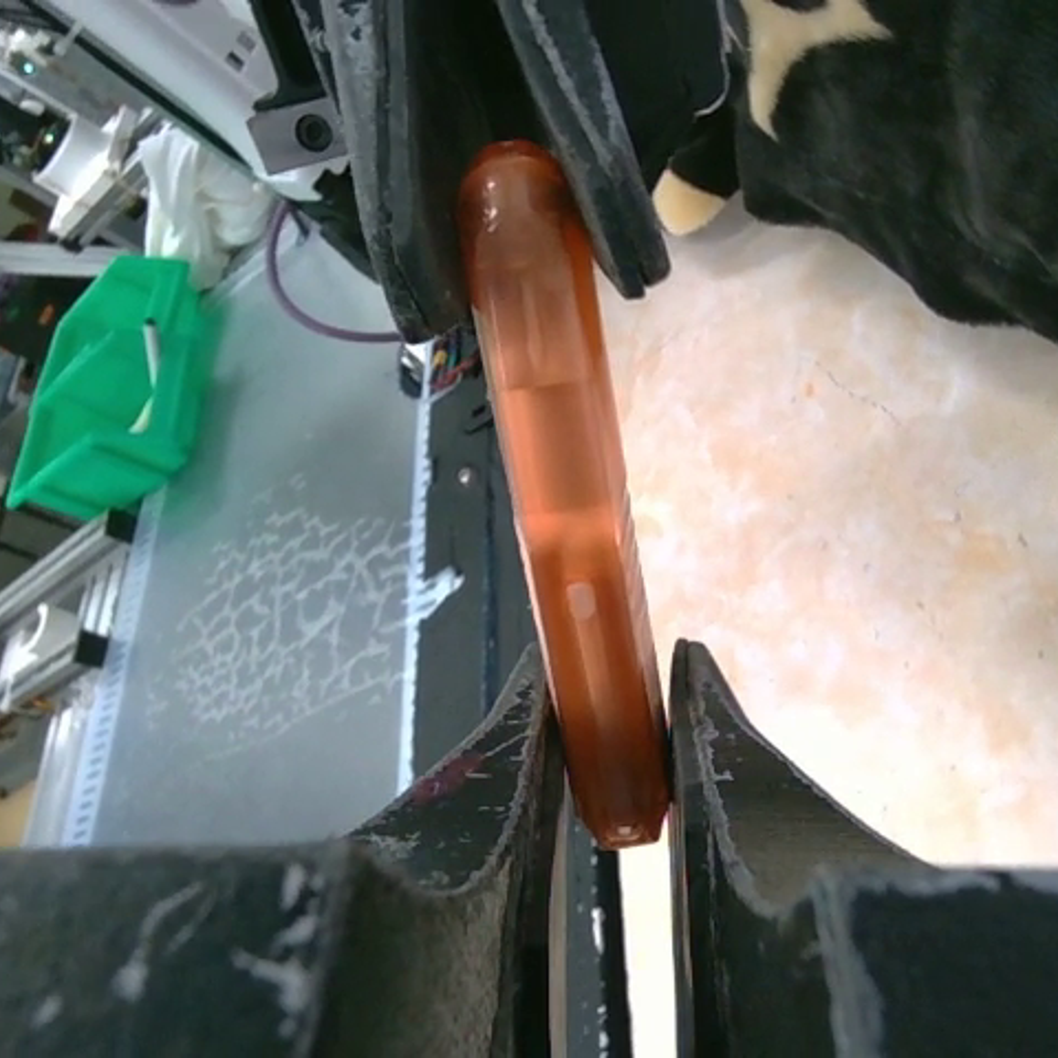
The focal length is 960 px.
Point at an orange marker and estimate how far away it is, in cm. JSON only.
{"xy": [521, 225], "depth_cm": 9.1}
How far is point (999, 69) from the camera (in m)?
0.243
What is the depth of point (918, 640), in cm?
34.8
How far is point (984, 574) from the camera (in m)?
0.341
